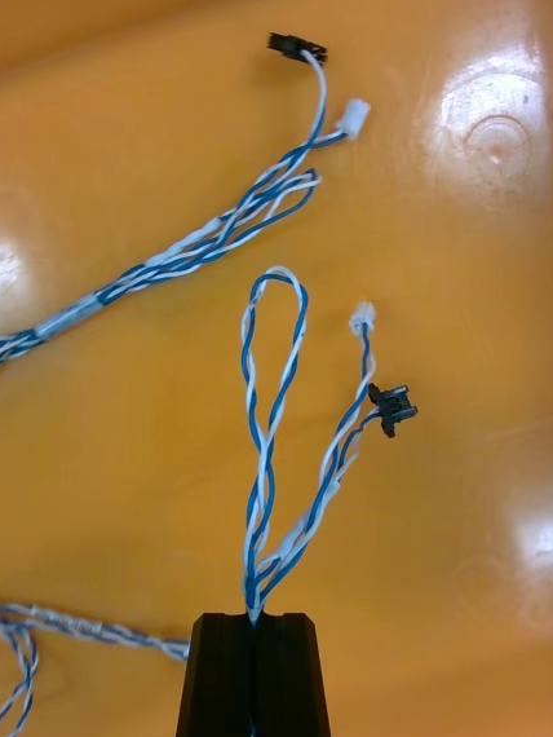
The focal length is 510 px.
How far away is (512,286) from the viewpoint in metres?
0.146

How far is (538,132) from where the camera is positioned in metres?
0.137

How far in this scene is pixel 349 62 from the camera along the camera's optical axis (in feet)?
0.428

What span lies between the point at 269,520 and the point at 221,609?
0.122ft

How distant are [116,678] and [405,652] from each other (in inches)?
3.96

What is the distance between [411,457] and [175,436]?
0.236 ft

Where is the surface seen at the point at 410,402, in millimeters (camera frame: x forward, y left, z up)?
(152, -39, -10)

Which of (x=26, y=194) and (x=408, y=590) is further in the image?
(x=408, y=590)

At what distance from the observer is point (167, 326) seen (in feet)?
0.468

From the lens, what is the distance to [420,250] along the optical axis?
14.2 cm

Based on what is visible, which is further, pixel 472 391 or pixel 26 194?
pixel 472 391

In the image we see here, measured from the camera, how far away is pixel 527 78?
0.134 m

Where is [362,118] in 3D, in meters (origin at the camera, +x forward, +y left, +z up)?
(0.130, -0.022, 0.063)

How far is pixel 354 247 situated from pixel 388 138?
29 mm

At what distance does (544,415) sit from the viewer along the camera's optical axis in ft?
0.513

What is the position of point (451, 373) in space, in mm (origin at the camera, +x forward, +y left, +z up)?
(151, -51, -1)

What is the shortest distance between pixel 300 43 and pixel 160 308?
0.074 meters

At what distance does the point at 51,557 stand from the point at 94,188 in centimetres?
11.4

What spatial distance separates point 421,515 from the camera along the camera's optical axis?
16.2 centimetres

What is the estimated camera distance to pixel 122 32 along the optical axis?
0.126 metres

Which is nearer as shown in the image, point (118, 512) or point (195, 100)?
point (195, 100)
